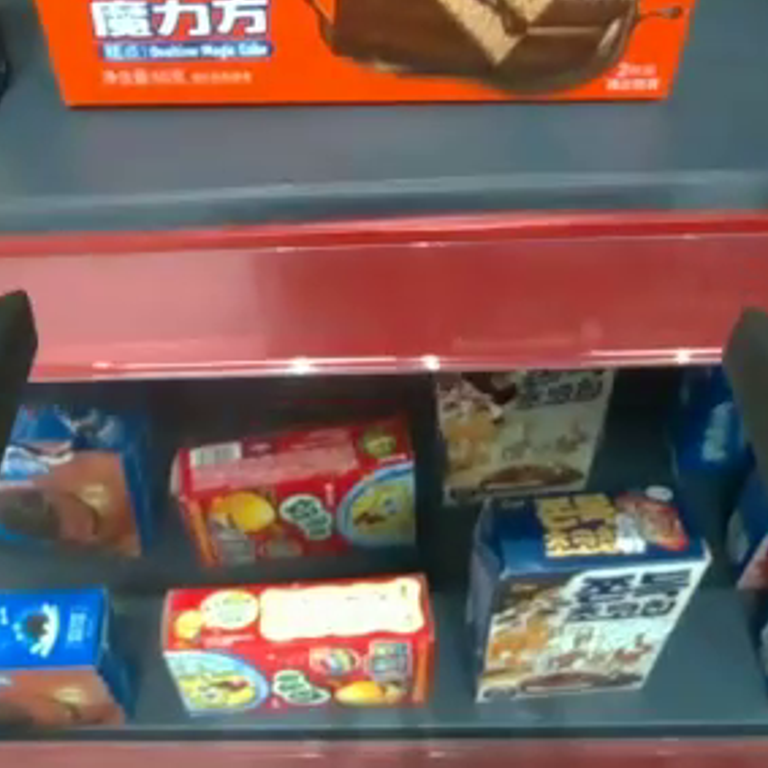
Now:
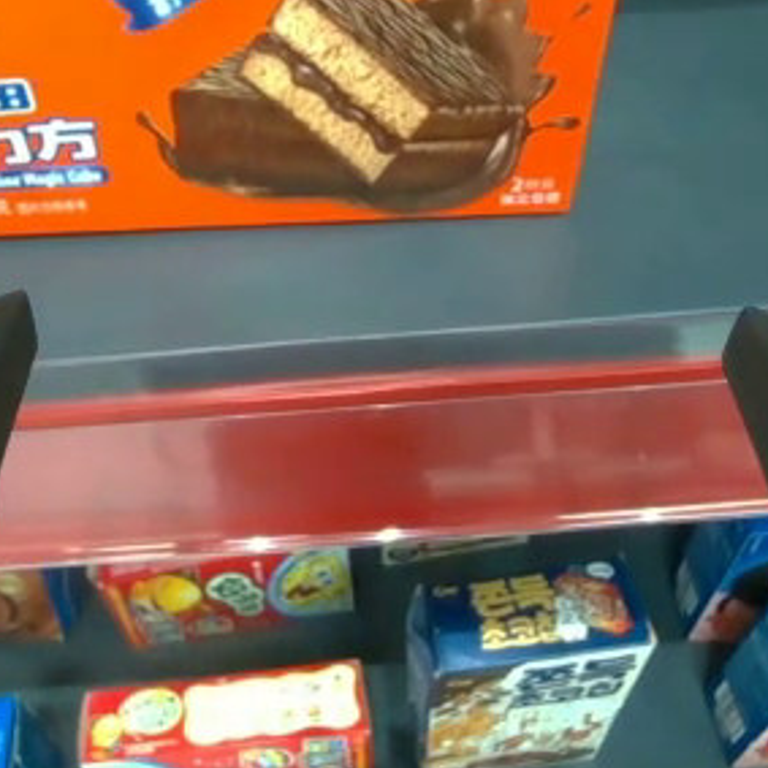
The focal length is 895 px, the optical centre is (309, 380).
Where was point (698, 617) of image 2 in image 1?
[748, 562]
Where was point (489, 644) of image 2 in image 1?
[553, 551]
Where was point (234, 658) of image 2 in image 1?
[304, 573]
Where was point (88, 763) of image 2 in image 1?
[170, 652]
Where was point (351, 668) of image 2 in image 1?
[416, 581]
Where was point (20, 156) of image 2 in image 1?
[201, 28]
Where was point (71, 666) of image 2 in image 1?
[150, 575]
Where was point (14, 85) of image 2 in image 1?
out of view
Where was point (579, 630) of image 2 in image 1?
[637, 544]
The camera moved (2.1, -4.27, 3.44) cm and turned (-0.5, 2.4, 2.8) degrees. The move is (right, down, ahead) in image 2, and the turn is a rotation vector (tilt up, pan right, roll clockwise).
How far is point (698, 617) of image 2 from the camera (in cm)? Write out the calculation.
In image 1: (748, 562)
Lens distortion: small
Without the rotation = (748, 562) rotated by (0.5, -2.4, -2.8) degrees = (710, 530)
Disparity in y = 530 - 617 = -87 px
Pixels from centre = 530 - 380 = 150 px
Depth = (focal length · move down - pixels from centre · move ahead) / disparity = (895 · (-4.27) - 150 · 3.44) / (-87) = (-3821.65 - 516) / (-87) = -4337.65 / (-87) = 49.9 cm
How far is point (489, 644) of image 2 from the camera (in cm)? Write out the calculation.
In image 1: (553, 551)
Lens distortion: small
Without the rotation = (553, 551) rotated by (0.5, -2.4, -2.8) degrees = (521, 530)
Disparity in y = 530 - 644 = -114 px
Pixels from centre = 530 - 380 = 150 px
Depth = (focal length · move down - pixels from centre · move ahead) / disparity = (895 · (-4.27) - 150 · 3.44) / (-114) = (-3821.65 - 516) / (-114) = -4337.65 / (-114) = 38.0 cm
